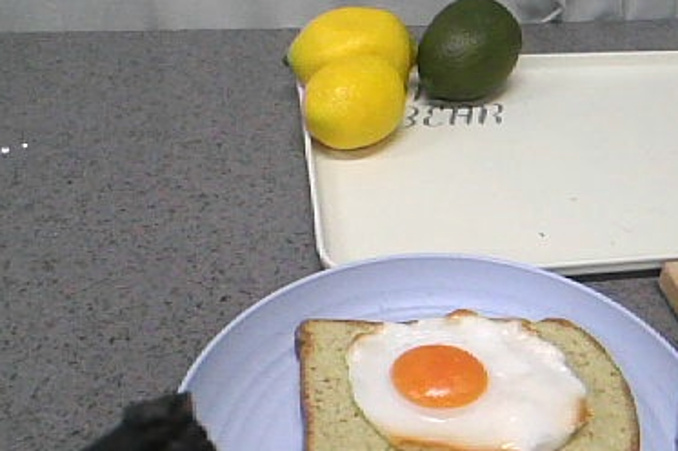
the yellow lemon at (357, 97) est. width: 2.5 inches
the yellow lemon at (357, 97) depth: 21.7 inches
